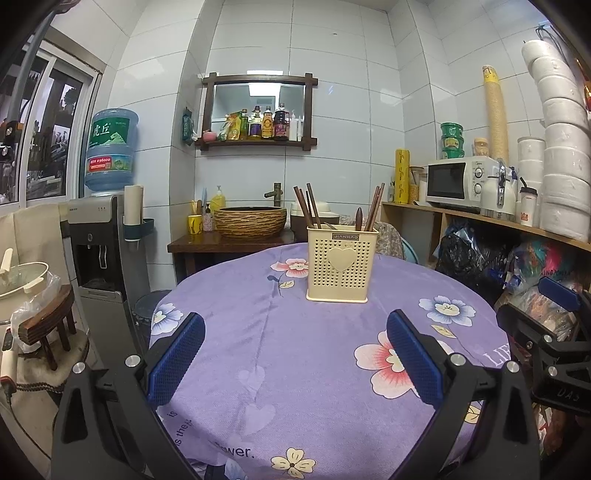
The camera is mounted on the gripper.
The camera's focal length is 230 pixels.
The spot at (257, 236) and the purple floral tablecloth at (296, 369) are 83.2 centimetres apart.
In this image, the depth of the purple floral tablecloth at (296, 369) is roughly 27.1 centimetres.
The z-distance from the camera to the spot at (478, 260) is 68.6 centimetres.
Seen from the camera, the spot at (185, 220) lies at a depth of 119.3 centimetres.
Of the spot at (189, 307) and the spot at (120, 176), the more remote from the camera is the spot at (120, 176).
In camera coordinates, the spot at (400, 391) has a depth of 21.9 centimetres.
Measured point to point, the spot at (120, 176) and the spot at (478, 260) are 156.0 centimetres apart.
